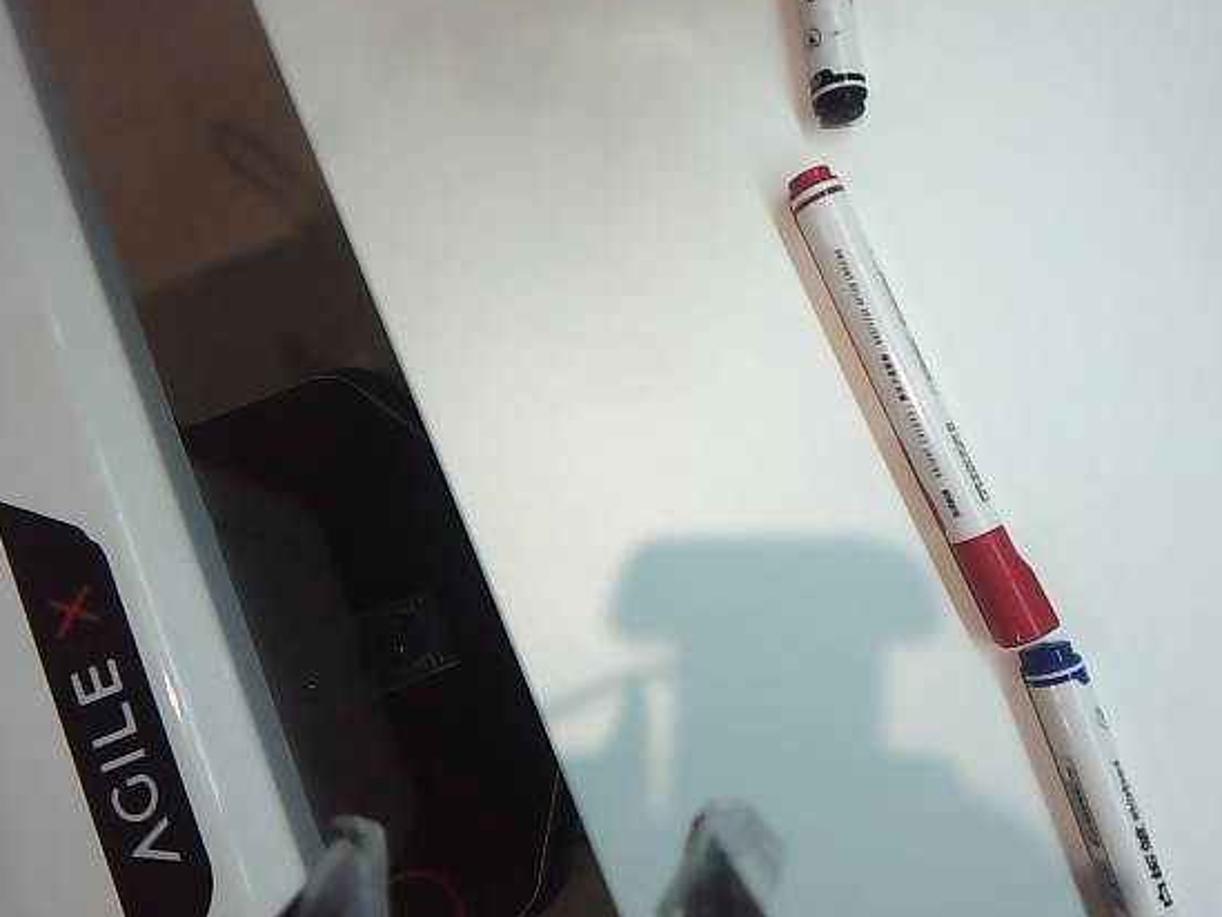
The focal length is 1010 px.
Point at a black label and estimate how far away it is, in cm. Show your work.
Location: (87, 751)
Opposite edges: (69, 743), (159, 713)
Span in the image = √((159 - 69)² + (743 - 713)²) = 95 px
Physical span ≈ 2.7 cm
Depth = focal length × physical span / span in the image = 1010 × 2.7 / 95 = 28.7 cm
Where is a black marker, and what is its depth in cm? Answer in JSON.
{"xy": [826, 16], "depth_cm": 30.2}
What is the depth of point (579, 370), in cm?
30.0
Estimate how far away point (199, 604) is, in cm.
30.3
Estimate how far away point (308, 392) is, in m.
0.976
